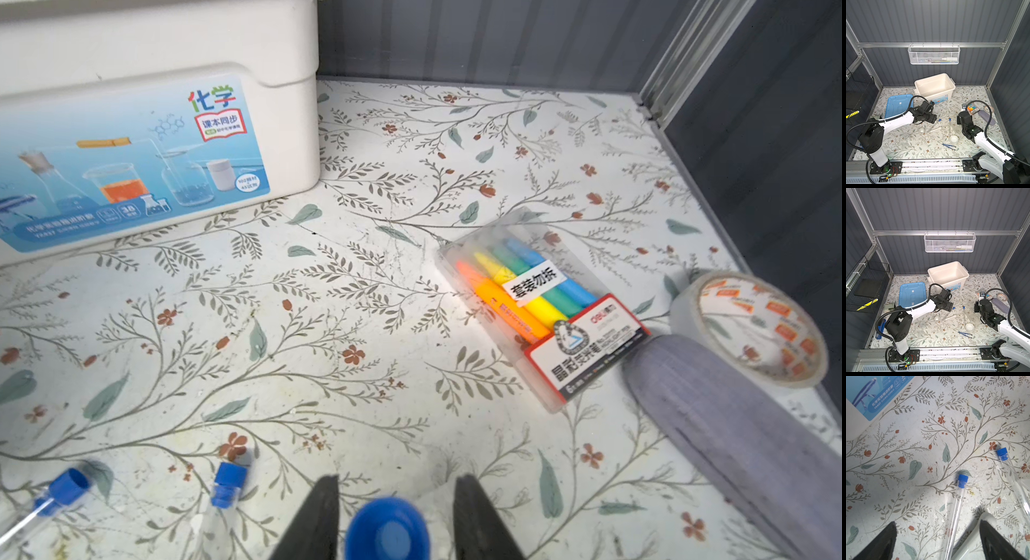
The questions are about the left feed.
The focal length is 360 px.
Counting only the direction the gripper points, the grey pouch @ 751,438 is ahead of the jaw tips by 8 centimetres.
The remaining forward travel before the fingers are even with the white storage box @ 123,57 is 17 centimetres.
Relative to the jaws, the side-to-side position of the grey pouch @ 751,438 is 20 centimetres to the right.
Aligning the TCP with the white storage box @ 123,57 requires a shift to the left.
The gap between the jaw tips and the blue cap @ 387,550 is about 2 centimetres.
Lining my fingers up with the tape roll @ 758,327 takes a sideways move of 29 centimetres to the right.
For the fingertips to be even with the tape roll @ 758,327, the arm must advance 18 centimetres.
